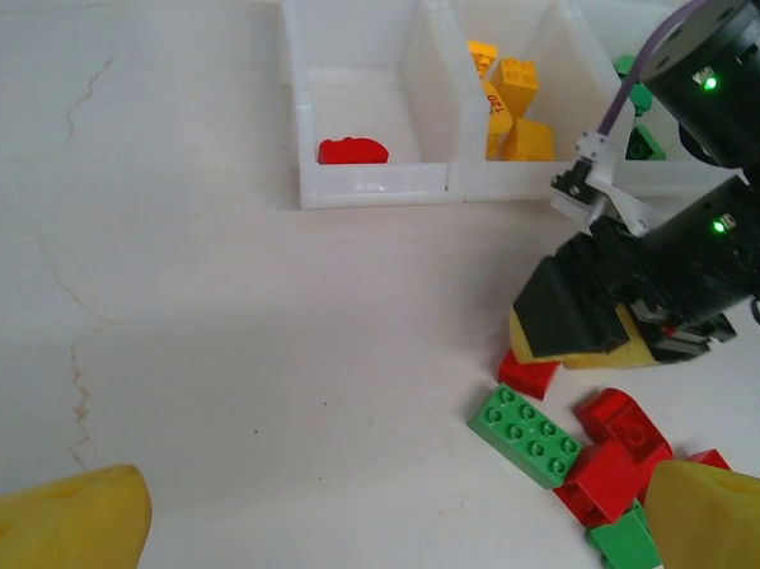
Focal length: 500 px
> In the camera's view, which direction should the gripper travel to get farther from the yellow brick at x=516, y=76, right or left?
left
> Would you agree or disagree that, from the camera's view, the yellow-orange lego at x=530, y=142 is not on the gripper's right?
disagree
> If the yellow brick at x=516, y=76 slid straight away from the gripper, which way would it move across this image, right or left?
right
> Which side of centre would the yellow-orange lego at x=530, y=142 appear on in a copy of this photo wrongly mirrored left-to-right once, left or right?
left
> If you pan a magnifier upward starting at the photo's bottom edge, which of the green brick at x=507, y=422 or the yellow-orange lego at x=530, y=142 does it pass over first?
the green brick
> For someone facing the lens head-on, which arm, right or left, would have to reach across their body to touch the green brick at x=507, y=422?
right
